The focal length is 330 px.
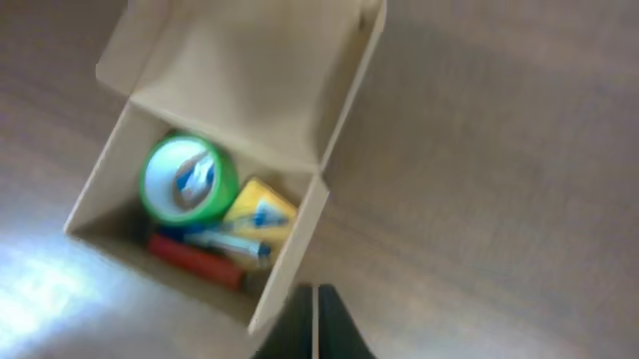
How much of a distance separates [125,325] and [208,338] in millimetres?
100

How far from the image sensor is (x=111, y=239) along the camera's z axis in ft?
1.039

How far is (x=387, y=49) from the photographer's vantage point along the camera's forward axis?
1.243 feet

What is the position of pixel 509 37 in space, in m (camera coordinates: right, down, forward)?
(0.218, -0.159, 0.362)

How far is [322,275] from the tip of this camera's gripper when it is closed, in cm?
25.7

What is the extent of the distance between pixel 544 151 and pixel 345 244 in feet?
0.753

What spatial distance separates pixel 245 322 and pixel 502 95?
0.346m

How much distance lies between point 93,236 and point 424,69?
1.260 ft

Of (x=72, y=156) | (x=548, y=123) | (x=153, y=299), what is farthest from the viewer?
(x=72, y=156)

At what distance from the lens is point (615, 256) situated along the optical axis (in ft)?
1.015

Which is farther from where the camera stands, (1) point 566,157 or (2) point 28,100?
(2) point 28,100

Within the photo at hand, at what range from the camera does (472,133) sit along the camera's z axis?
1.143 ft

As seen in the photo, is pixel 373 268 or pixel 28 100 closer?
pixel 373 268

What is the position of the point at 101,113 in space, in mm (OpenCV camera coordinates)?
(-278, -85, 415)

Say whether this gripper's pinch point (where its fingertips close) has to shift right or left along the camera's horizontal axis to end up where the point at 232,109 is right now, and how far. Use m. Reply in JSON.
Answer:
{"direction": "left", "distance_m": 0.072}

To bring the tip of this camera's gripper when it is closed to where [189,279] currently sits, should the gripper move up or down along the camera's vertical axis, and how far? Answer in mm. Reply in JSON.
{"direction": "down", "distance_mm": 61}

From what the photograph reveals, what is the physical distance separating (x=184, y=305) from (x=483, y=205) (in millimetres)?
339

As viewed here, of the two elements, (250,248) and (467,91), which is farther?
(467,91)

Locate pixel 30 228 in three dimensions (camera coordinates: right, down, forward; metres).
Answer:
(-0.356, 0.063, 0.399)

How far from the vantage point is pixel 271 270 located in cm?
33.9

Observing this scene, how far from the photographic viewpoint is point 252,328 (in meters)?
0.248

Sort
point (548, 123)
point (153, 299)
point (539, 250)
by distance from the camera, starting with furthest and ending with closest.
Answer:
point (153, 299) > point (548, 123) > point (539, 250)

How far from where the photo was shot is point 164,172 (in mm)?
356

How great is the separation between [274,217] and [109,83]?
0.629 ft

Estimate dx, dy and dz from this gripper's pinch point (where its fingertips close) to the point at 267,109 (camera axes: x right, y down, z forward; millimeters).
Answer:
(-42, -93, 179)

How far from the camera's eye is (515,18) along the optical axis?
36.5 cm

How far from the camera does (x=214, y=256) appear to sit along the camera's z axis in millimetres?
333
